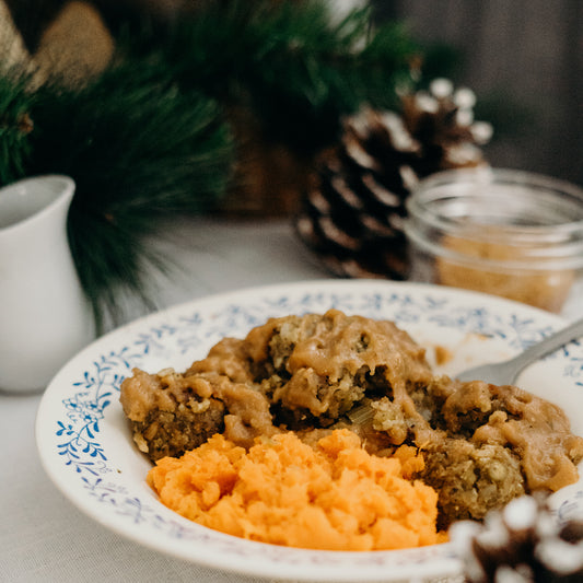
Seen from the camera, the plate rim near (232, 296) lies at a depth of 38.8 centimetres.
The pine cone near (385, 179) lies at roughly 47.4 centimetres from the camera.
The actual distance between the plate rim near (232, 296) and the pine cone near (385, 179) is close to 12.4 centimetres.
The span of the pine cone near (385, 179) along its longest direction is 10.6 centimetres.
